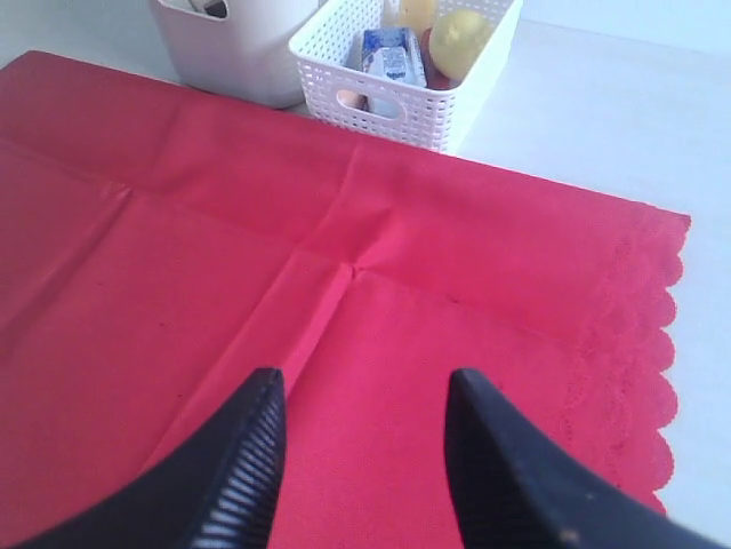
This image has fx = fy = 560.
Of the two, the red cloth at (x=170, y=228) and the point at (x=565, y=495), which is closest to the camera?
The point at (x=565, y=495).
Of the two, the point at (x=244, y=39) and the point at (x=556, y=307), which is closest to the camera?
The point at (x=556, y=307).
Of the two, the point at (x=281, y=256) and the point at (x=78, y=500), which is closest to the camera?
The point at (x=78, y=500).
